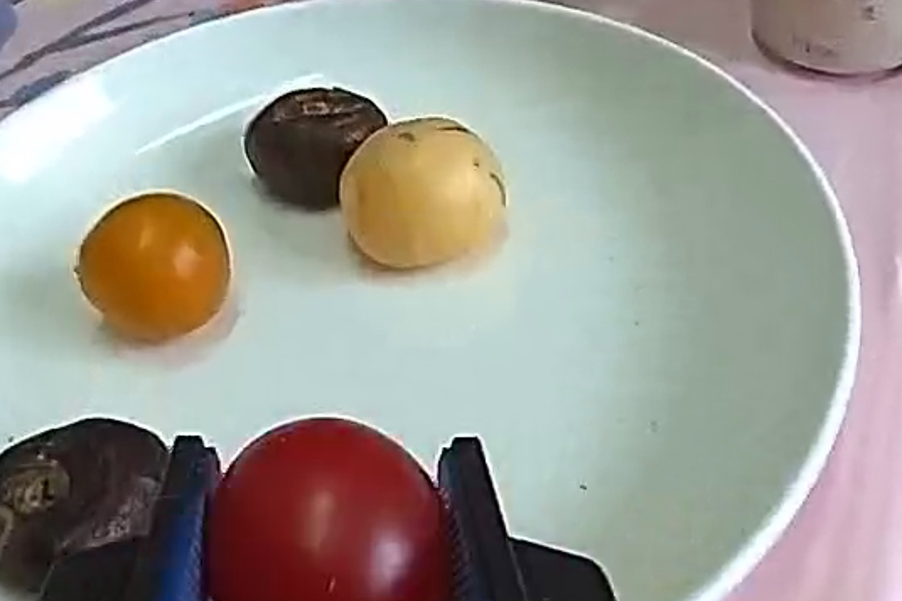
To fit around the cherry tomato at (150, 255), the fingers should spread 3.9 cm.
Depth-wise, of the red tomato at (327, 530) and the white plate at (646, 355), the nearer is the red tomato.
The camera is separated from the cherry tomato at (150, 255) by 26.0 cm.
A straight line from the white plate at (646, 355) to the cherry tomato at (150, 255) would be 12.5 cm long.
